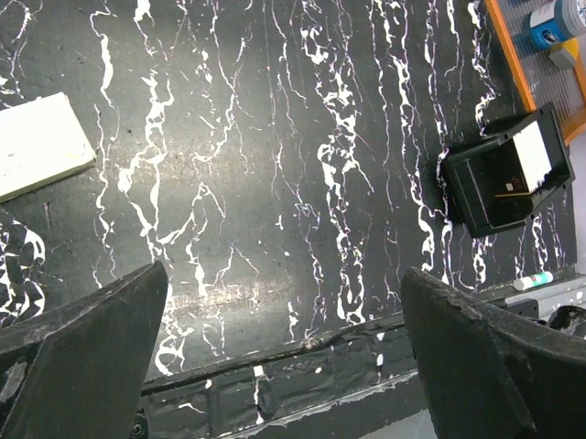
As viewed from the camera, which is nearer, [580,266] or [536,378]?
[536,378]

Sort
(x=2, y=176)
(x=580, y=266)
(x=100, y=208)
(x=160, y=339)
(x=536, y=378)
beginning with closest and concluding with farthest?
1. (x=536, y=378)
2. (x=2, y=176)
3. (x=100, y=208)
4. (x=160, y=339)
5. (x=580, y=266)

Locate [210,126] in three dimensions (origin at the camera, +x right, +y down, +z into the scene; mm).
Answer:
(-82, -92, 391)

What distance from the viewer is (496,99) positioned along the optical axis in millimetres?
612

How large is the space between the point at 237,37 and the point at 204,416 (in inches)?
15.13

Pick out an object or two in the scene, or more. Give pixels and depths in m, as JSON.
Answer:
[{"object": "black open box", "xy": [464, 197], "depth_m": 0.521}, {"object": "blue bottle", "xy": [551, 20], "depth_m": 0.597}, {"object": "pale credit card", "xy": [531, 155], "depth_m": 0.554}]

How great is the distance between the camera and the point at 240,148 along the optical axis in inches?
15.97

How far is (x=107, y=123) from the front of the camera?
345 millimetres

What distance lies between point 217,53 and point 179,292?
0.784ft

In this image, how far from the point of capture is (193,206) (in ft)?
1.250

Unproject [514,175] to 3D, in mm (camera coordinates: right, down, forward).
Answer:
(312, -63, 560)

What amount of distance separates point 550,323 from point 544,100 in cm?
37.3

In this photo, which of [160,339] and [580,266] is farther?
[580,266]

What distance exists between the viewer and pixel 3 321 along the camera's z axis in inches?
12.04

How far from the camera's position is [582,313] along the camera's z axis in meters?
0.495

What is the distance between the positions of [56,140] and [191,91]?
0.442ft

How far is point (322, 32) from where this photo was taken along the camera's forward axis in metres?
0.458

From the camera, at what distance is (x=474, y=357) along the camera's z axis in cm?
9.1
